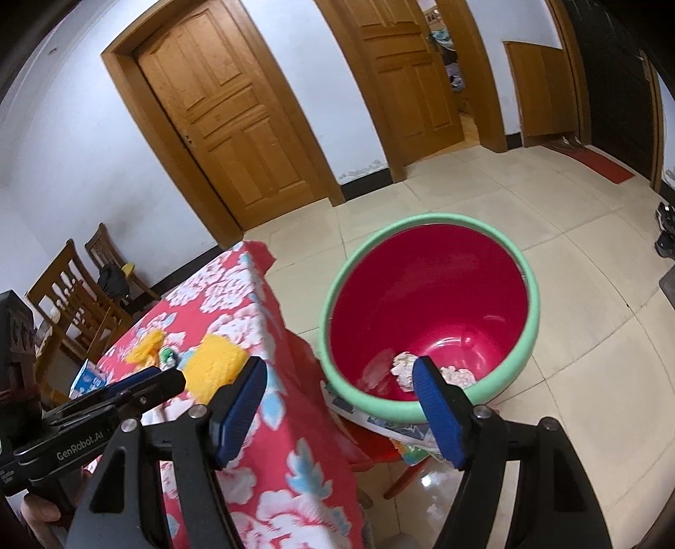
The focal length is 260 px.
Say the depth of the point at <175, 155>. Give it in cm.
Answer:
That's 134.5 centimetres.
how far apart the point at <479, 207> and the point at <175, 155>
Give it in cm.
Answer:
approx 192.9 centimetres
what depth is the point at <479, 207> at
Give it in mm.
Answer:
1138 millimetres from the camera.
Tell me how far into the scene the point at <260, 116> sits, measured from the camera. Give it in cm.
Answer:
Roughly 139.5 centimetres.
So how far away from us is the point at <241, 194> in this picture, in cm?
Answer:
About 180.8 centimetres.
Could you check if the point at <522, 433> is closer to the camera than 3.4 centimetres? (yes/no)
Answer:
no
